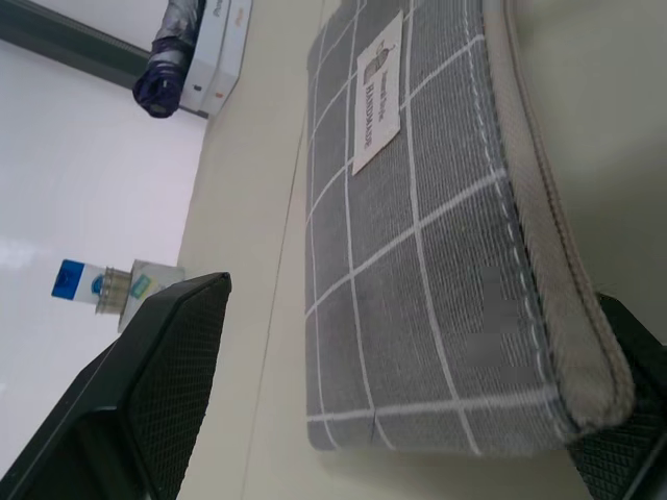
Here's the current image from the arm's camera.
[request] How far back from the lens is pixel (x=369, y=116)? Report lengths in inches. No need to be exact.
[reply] ~6 inches
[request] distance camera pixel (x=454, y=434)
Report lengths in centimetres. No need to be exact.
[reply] ~9 centimetres
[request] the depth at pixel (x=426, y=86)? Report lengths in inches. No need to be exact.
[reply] ~5 inches
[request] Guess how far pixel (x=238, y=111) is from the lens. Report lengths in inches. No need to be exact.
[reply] ~19 inches
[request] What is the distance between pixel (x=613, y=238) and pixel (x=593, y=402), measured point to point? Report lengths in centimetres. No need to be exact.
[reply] ~3 centimetres
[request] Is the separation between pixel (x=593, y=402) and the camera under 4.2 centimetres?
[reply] No
